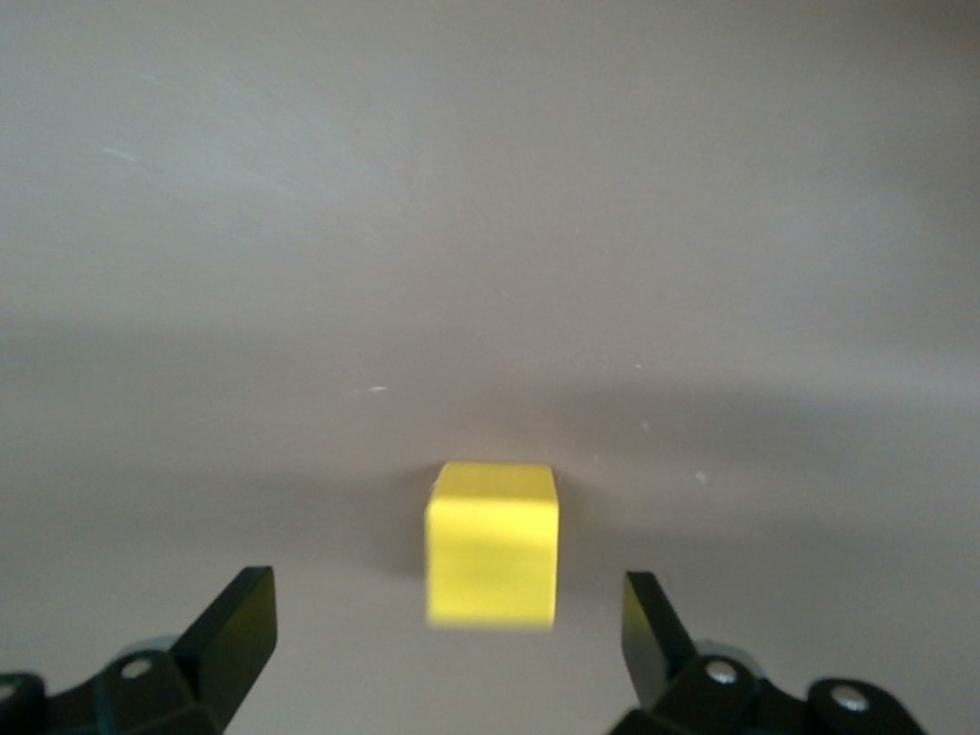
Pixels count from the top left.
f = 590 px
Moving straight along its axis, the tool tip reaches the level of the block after 0.058 m.
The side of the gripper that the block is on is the right.
